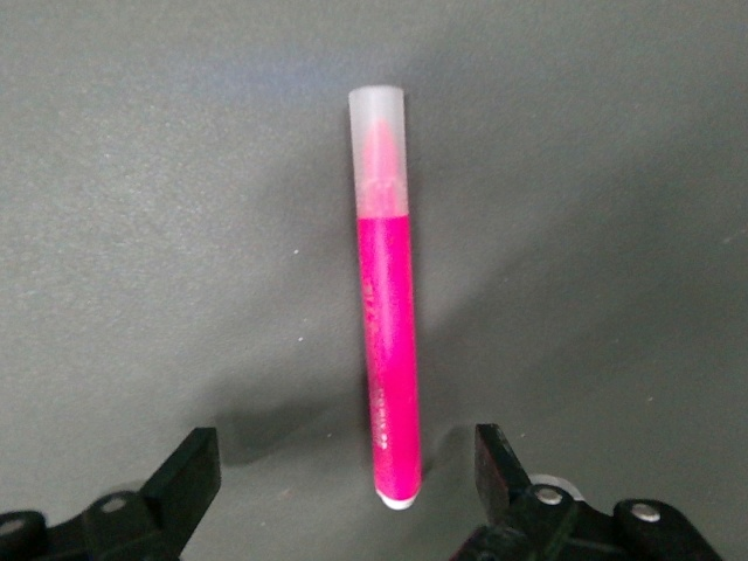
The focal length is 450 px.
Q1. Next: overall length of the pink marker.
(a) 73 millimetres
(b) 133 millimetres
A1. (b)

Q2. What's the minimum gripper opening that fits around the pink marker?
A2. 16 millimetres

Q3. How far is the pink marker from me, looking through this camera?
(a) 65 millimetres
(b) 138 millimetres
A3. (b)

